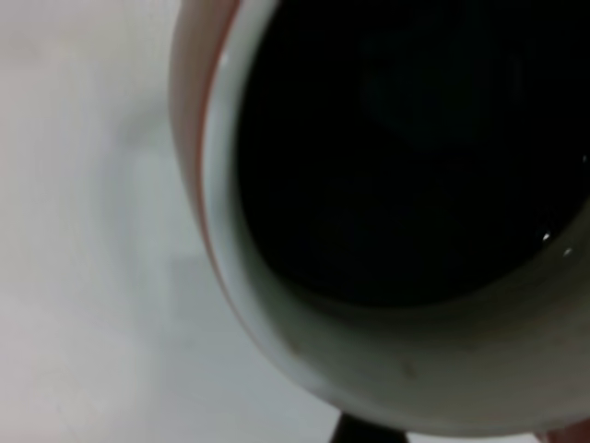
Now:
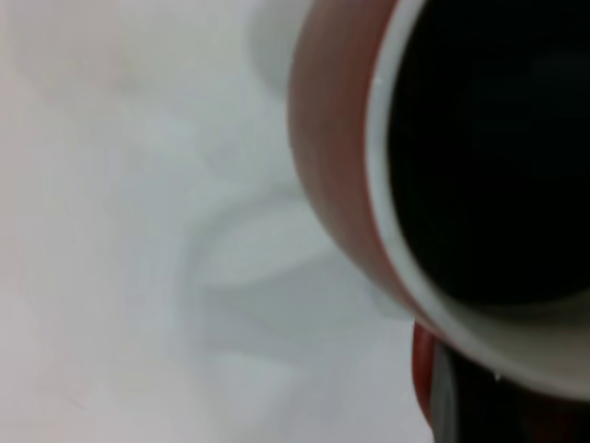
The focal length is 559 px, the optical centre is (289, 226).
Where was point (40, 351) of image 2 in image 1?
out of view
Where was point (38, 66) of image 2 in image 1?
out of view
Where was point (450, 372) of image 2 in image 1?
on the gripper
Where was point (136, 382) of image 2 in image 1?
out of view
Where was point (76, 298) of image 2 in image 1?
out of view
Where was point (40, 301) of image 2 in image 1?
out of view
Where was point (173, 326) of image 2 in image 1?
[11, 131]
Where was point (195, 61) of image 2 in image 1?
out of view
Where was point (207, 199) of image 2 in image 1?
out of view
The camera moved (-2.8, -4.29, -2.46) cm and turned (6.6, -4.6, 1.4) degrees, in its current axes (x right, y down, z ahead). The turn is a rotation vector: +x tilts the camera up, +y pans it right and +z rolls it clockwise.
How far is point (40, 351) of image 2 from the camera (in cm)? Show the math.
Match in image 1: out of view, so can't triangulate
Depth by eye ≈ 20.3 cm
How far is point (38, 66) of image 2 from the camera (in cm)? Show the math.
Match in image 1: out of view, so can't triangulate
Depth by eye ≈ 17.9 cm
